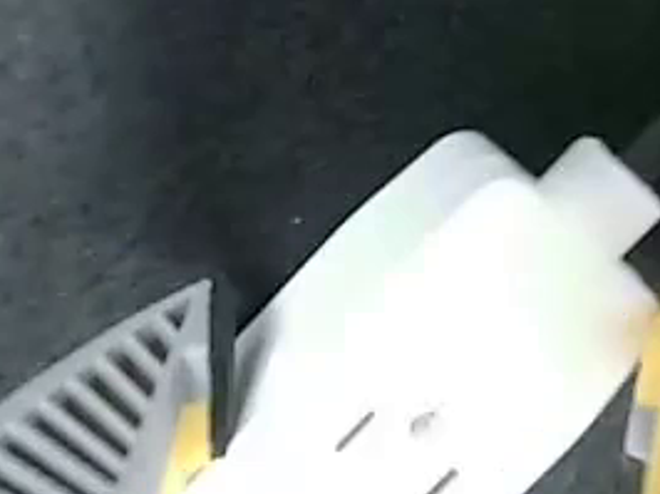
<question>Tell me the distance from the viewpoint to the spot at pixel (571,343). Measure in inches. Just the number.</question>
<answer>4.7</answer>
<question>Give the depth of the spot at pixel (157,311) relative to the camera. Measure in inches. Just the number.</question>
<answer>4.8</answer>
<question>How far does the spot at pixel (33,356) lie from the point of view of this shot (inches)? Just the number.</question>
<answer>5.3</answer>
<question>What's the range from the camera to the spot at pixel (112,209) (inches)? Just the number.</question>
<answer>4.9</answer>
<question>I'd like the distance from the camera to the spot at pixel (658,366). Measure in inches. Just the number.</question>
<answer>4.7</answer>
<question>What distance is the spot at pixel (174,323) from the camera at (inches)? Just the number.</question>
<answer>4.8</answer>
